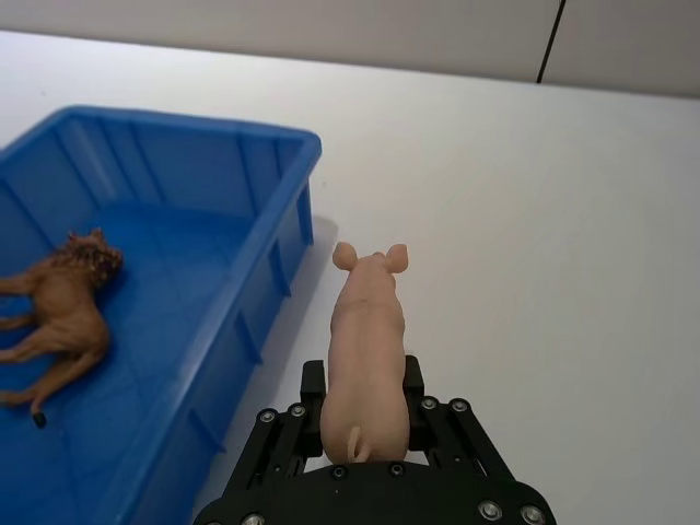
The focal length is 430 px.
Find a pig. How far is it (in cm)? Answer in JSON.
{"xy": [366, 312], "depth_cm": 15.8}
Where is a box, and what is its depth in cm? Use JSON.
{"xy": [220, 133], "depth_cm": 26.0}
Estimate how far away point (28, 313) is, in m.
0.230
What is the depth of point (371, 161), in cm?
35.4
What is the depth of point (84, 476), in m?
0.192
